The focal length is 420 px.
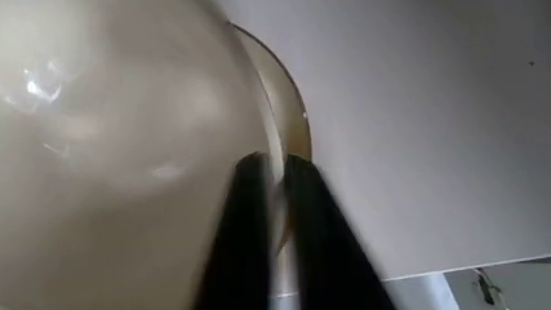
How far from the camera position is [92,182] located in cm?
17.4

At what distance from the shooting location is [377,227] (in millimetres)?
193

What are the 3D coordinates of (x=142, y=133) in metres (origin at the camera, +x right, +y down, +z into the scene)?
(-0.056, -0.009, 0.172)

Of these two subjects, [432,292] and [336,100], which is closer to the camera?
[336,100]

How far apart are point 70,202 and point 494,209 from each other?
0.605 feet

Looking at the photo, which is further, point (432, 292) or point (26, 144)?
point (432, 292)

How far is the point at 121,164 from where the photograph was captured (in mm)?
175

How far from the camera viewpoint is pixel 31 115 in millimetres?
171

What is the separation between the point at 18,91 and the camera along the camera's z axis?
16.7 centimetres

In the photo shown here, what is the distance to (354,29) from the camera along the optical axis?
7.50 inches

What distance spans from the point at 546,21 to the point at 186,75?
15.7 cm

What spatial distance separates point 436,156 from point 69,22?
0.163 meters

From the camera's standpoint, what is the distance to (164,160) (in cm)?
17.2

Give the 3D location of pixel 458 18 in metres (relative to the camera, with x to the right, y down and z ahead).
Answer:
(0.079, -0.059, 0.192)

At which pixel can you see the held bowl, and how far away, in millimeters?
(27, 141), 170 millimeters

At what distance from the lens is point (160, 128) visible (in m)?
0.170
